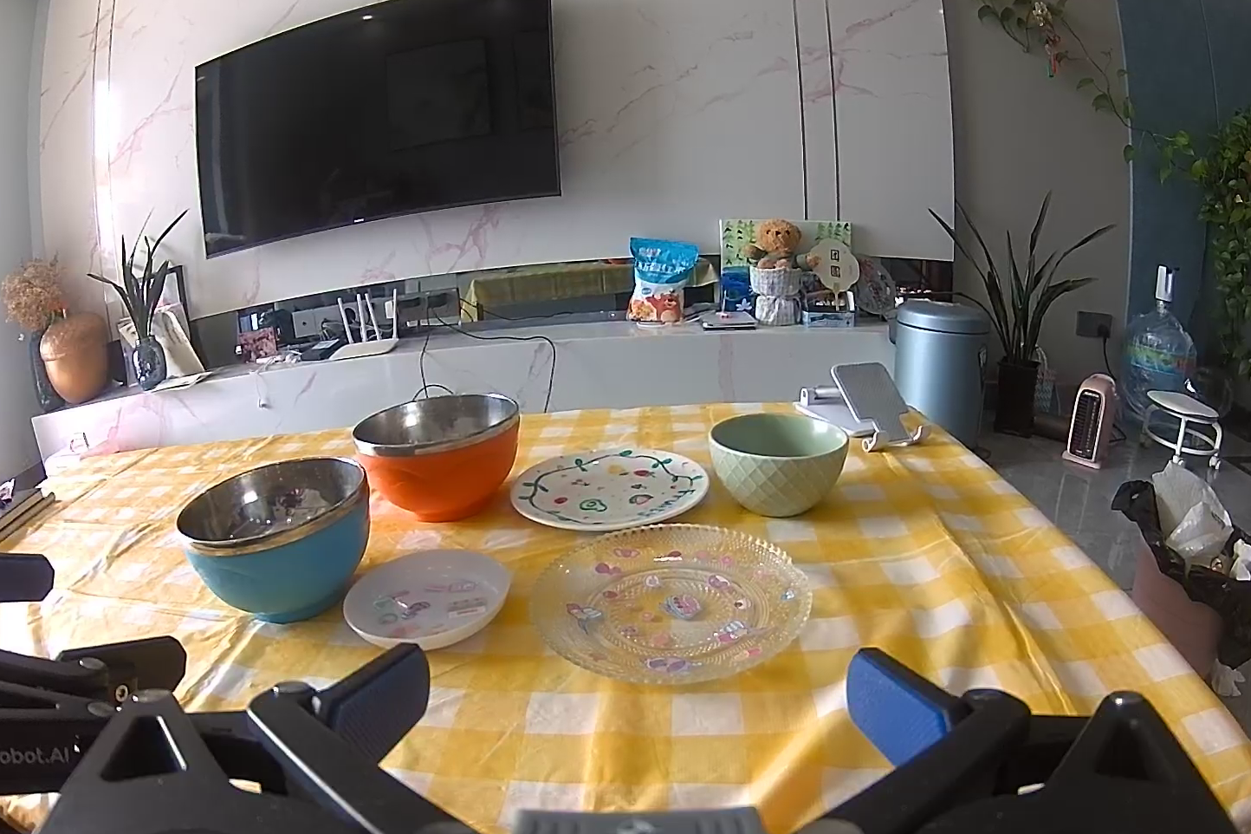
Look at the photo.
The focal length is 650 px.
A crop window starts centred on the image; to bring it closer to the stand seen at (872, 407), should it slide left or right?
Right.
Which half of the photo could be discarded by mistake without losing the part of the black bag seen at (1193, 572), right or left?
Left.
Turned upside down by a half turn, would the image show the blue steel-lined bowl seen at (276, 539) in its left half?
No.
